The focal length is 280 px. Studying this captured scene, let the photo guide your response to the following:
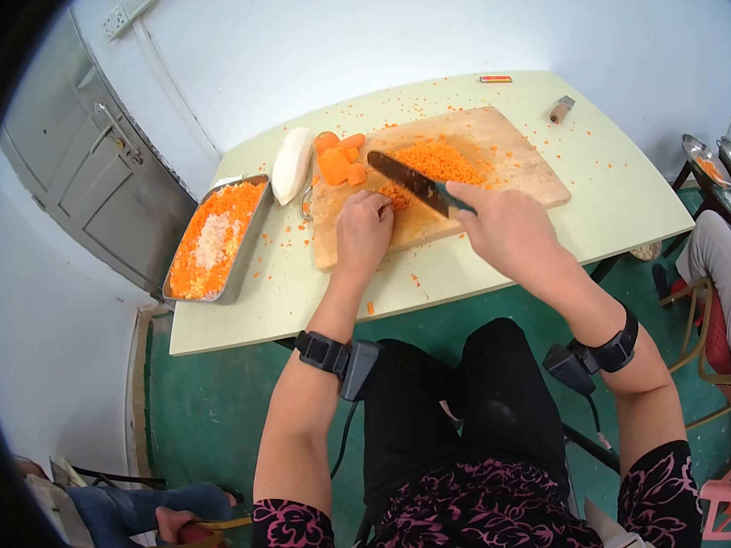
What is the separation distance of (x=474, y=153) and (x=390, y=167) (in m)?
0.153

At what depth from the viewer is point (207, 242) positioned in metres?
0.409

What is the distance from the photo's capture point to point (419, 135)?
45.1 centimetres

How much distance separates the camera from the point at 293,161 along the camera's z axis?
463 millimetres

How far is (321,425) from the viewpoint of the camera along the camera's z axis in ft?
0.937

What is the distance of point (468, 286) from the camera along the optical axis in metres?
0.319

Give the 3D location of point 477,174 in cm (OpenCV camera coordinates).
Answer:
(16.0, -14.8, 37.0)

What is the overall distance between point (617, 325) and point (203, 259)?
0.567 meters

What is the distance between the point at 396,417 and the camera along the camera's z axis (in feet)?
1.705

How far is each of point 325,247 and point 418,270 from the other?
0.426 ft

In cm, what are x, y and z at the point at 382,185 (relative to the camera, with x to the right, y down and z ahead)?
(2.3, -13.2, 40.8)

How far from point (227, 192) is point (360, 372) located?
42.9 cm

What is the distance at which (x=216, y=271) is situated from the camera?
0.394 meters

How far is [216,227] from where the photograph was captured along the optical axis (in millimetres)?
447

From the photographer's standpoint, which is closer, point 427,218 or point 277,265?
point 427,218

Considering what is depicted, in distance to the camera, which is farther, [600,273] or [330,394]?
[600,273]

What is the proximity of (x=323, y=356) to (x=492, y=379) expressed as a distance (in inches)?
14.27

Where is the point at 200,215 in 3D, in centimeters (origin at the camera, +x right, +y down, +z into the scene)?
(-33.4, -11.4, 48.5)

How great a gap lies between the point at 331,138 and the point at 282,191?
0.126 m

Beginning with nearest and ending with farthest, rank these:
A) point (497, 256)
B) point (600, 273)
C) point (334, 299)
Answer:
point (497, 256) → point (334, 299) → point (600, 273)

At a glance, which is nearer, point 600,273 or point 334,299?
point 334,299

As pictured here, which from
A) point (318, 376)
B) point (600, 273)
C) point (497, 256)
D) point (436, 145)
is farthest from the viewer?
point (600, 273)

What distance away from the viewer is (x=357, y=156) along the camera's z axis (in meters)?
0.453
